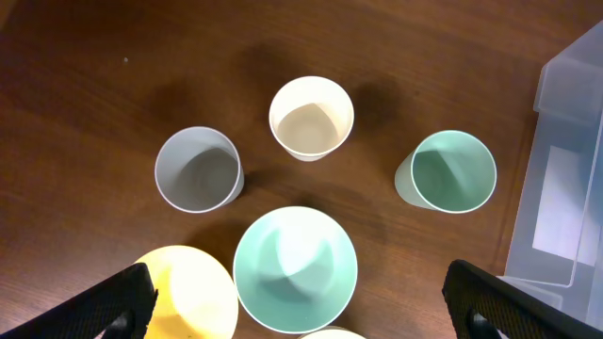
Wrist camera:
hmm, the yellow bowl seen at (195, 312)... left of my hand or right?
left

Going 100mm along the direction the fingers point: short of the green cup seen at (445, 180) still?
yes

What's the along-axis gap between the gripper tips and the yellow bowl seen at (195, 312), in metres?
approximately 0.158m

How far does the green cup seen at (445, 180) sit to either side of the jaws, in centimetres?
16.3cm right

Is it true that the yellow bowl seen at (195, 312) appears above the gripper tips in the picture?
no

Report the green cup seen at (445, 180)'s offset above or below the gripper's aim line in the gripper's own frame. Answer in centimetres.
9.1cm down

